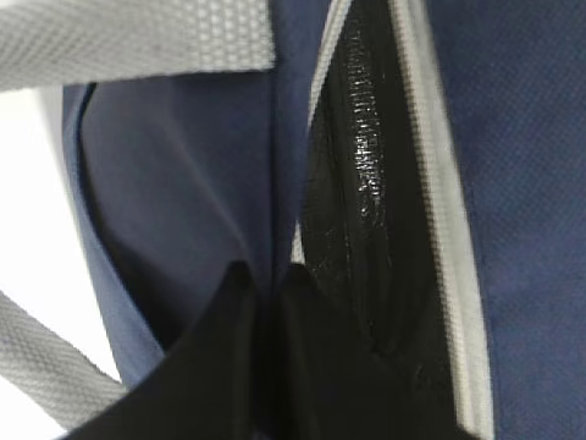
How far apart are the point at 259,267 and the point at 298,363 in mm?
29

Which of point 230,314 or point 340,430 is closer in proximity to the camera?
point 340,430

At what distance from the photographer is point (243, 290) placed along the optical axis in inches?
4.06

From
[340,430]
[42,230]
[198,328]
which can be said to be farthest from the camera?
[42,230]

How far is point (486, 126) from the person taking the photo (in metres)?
0.104

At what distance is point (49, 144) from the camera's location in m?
0.311

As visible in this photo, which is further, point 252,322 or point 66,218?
point 66,218

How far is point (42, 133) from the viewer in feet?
1.015

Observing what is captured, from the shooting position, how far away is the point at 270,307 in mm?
103

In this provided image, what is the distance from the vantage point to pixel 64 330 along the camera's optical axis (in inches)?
13.03

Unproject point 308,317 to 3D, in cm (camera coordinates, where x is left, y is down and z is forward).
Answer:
(-0.2, 1.5, 9.5)

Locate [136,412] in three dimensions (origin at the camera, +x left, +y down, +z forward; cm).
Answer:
(1.7, 2.1, 6.7)

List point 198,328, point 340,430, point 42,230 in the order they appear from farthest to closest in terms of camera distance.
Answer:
point 42,230 → point 198,328 → point 340,430

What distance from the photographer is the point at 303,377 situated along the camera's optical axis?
0.079m

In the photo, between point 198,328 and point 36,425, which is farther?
point 36,425

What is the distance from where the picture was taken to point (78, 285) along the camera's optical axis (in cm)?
32.9

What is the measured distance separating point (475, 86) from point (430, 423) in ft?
0.191

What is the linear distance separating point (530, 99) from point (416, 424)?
0.199ft

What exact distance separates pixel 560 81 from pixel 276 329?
63 mm

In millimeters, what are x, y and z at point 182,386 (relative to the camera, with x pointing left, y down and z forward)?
(13, 20, 74)

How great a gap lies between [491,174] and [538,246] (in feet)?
0.052

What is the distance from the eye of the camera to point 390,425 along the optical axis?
6.7cm
